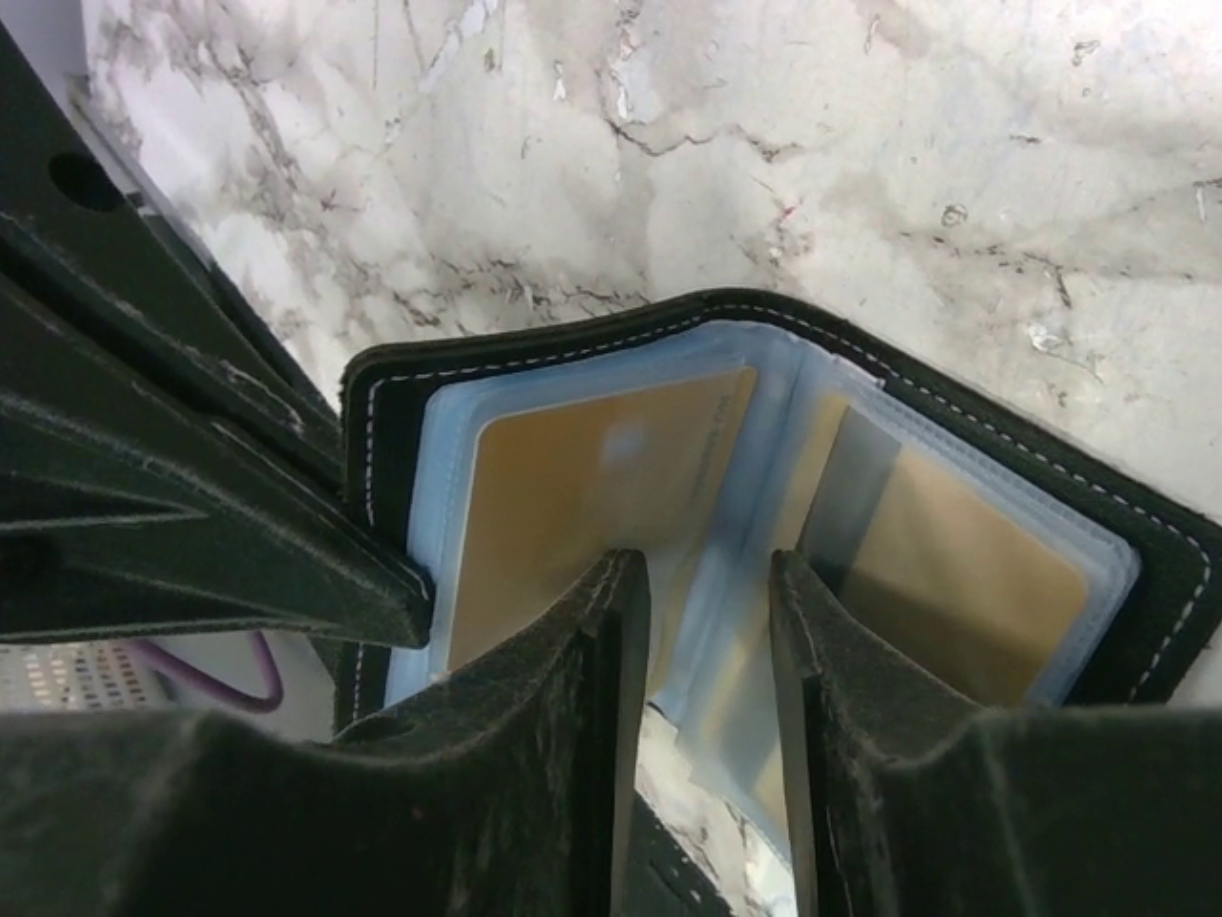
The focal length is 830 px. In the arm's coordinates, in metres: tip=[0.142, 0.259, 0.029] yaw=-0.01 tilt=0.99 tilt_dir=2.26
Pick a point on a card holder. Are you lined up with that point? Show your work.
Card holder: pixel (711, 430)
Going straight down, the gripper lands at: (754, 554)
Gap right in the image ≈ 0.001 m
Gap up in the image ≈ 0.024 m
Image right, in the arm's axes = (cos(yaw), sin(yaw)) = (cos(-0.01), sin(-0.01)) = (1.000, -0.010)
Image up, in the arm's axes = (-sin(yaw), cos(yaw)) = (0.010, 1.000)
Move = gap right * image right + gap up * image up = 0.001 * (1.000, -0.010) + 0.024 * (0.010, 1.000) = (0.001, 0.024) m
Goal = tip + move = (0.142, 0.259) + (0.001, 0.024) = (0.143, 0.283) m
Length of the move = sqrt(0.001^2 + 0.024^2) = 0.024 m
Lined up (within 0.02 m)? 0.024 >= 0.02, so no
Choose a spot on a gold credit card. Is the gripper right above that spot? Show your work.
Gold credit card: pixel (598, 472)
Going straight down, the gripper lands at: (754, 554)
Gap right in the image ≈ -0.002 m
Gap up in the image ≈ 0.020 m
Image right, in the arm's axes = (cos(yaw), sin(yaw)) = (cos(-0.01), sin(-0.01)) = (1.000, -0.010)
Image up, in the arm's axes = (-sin(yaw), cos(yaw)) = (0.010, 1.000)
Move = gap right * image right + gap up * image up = -0.002 * (1.000, -0.010) + 0.020 * (0.010, 1.000) = (-0.002, 0.020) m
Goal = tip + move = (0.142, 0.259) + (-0.002, 0.020) = (0.140, 0.279) m
Length of the move = sqrt((-0.002)^2 + 0.020^2) = 0.02010 m
Lined up (within 0.02 m)? 0.02010 >= 0.02, so no
